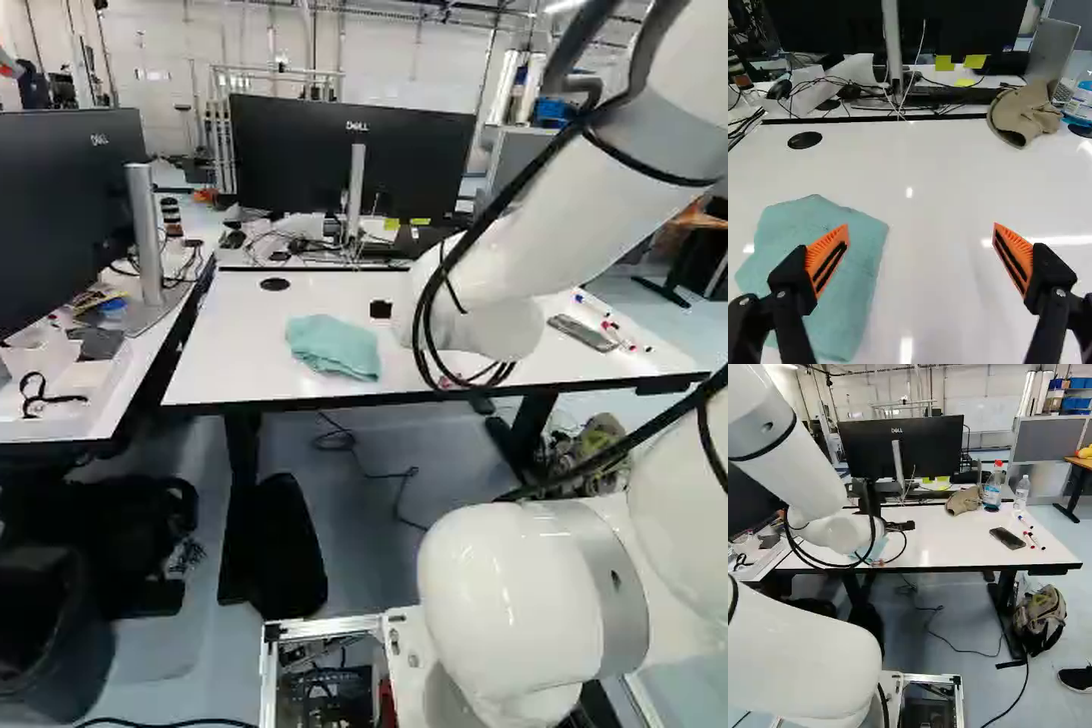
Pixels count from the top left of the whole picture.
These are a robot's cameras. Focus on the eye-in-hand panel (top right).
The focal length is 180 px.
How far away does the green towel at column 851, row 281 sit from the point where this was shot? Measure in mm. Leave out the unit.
247
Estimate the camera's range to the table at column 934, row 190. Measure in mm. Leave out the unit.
375
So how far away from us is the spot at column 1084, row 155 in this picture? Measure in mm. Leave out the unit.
444
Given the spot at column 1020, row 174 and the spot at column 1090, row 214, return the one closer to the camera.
spot at column 1090, row 214
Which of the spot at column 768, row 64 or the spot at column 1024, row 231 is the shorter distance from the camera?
spot at column 1024, row 231
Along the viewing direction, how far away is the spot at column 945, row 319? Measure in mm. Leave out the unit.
216
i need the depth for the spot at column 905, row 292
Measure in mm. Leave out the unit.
240
